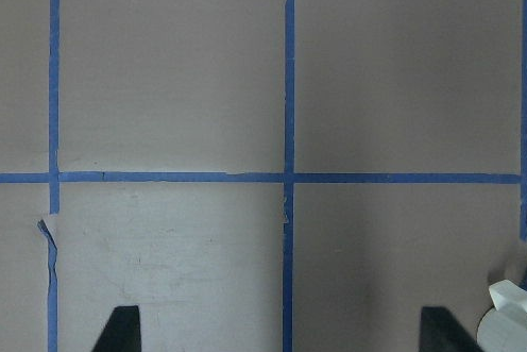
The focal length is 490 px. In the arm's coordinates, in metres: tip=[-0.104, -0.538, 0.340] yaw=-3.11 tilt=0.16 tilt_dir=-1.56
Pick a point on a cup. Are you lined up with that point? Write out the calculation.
Cup: pixel (520, 334)
Spot straight below the gripper: (253, 216)
Gap right in the image: about 0.231 m
Gap up in the image: about -0.101 m
Image right, in the arm's axes = (cos(yaw), sin(yaw)) = (cos(-3.11), sin(-3.11)) = (-1.000, -0.032)
Image up, in the arm's axes = (-sin(yaw), cos(yaw)) = (0.032, -1.000)
Move = gap right * image right + gap up * image up = 0.231 * (-1.000, -0.032) + (-0.101) * (0.032, -1.000) = (-0.234, 0.094) m
Goal = tip + move = (-0.104, -0.538) + (-0.234, 0.094) = (-0.338, -0.444) m
Distance to move = sqrt((-0.234)^2 + 0.094^2) = 0.252 m
Lined up (within 0.02 m)? 0.252 >= 0.02, so no
